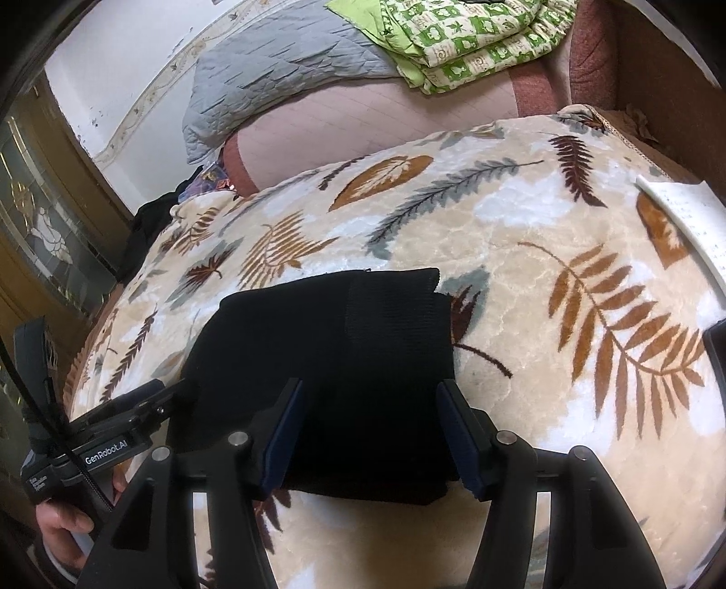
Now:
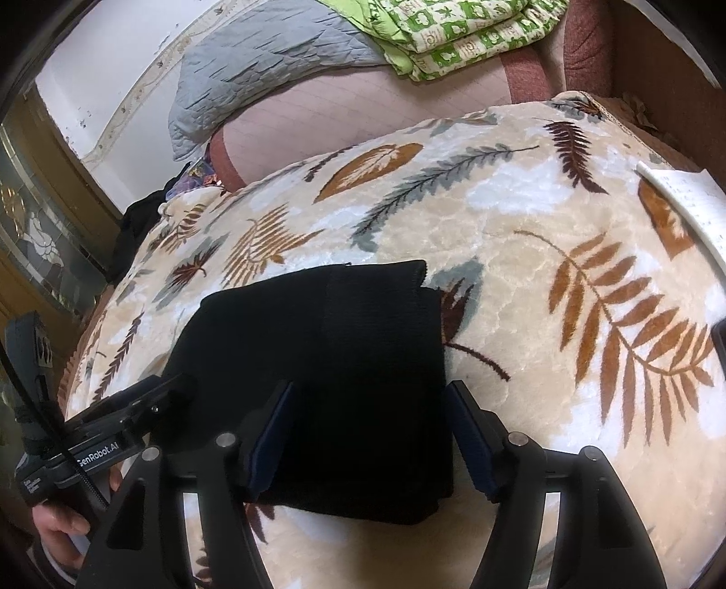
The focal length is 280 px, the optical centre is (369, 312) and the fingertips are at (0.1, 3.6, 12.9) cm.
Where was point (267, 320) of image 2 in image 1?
[289, 320]
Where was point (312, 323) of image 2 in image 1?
[334, 323]
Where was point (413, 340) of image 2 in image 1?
[425, 338]
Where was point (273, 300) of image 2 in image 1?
[292, 302]
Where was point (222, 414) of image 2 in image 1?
[233, 412]
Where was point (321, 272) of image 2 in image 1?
[339, 278]
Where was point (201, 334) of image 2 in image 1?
[219, 334]
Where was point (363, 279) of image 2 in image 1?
[380, 284]
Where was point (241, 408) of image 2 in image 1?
[253, 406]
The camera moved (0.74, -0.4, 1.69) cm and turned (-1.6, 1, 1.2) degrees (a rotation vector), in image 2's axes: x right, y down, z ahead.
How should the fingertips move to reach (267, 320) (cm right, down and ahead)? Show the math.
In image 1: (289, 320)
Lens distortion: too large to triangulate
Depth: about 16.6 cm
Right of the camera: about -6.4 cm
Down from the camera: about 0.5 cm
Offset = (right, down, depth) - fingertips = (-6.4, 0.5, 16.6) - (0.1, 3.6, 12.9) = (-6.5, -3.1, 3.7) cm
Between the fingers? no
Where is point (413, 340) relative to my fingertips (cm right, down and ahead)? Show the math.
In image 1: (425, 338)
Lens distortion: small
Without the rotation = (425, 338) rotated by (1.6, -1, -1.2) degrees = (420, 329)
Parallax in y = 329 - 340 = -11 px
Pixels from centre = 329 - 312 = 17 px
Depth = (focal length * move down - pixels from centre * move ahead) / parallax = (280 * (-0.4) - 17 * 1.69) / (-11) = (-112 - 28.73) / (-11) = -140.73 / (-11) = 12.8 cm
Right of the camera = (x - centre x) * depth / focal length = (413 - 369) * 12.8 / 280 = 2.0 cm
Down from the camera = (y - centre y) * depth / focal length = (340 - 312) * 12.8 / 280 = 1.3 cm
Offset = (right, down, depth) - fingertips = (2.0, 1.3, 12.8) - (0.1, 3.6, 12.9) = (1.9, -2.3, -0.1) cm
Between the fingers? no
